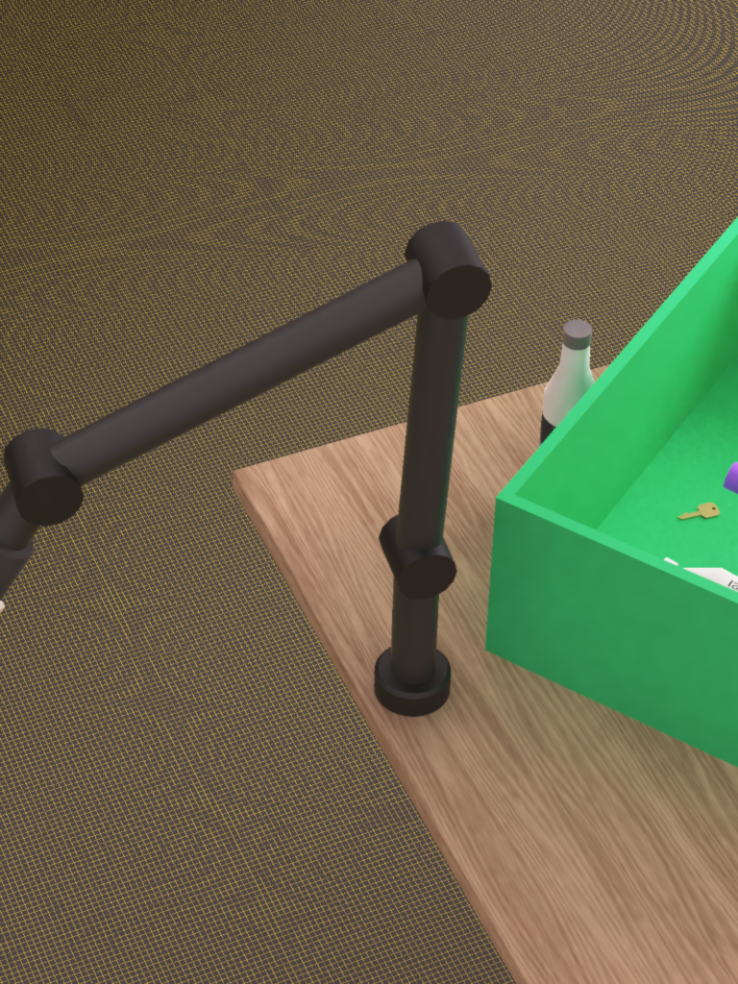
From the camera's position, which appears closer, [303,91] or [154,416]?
[154,416]

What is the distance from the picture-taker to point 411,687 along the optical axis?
2.533 m

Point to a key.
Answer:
[702,512]

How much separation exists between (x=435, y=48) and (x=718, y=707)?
2.689 meters

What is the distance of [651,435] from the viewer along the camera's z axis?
2.787 metres

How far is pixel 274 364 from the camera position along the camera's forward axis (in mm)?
2193

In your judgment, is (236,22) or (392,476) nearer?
(392,476)

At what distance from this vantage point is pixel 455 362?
7.393ft

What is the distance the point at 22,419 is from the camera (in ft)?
13.545

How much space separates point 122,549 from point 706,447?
1323 mm

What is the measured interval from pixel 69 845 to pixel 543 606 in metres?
1.195

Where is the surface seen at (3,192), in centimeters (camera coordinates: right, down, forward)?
(-66.3, -54.3, 456.9)

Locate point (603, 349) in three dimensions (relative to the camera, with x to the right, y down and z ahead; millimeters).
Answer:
(399, -242, 4280)

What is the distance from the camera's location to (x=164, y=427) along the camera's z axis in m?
2.203

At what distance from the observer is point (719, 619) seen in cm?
239.6

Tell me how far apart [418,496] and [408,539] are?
0.059 metres

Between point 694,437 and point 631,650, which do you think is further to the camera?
point 694,437

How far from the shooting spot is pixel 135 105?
4773 mm
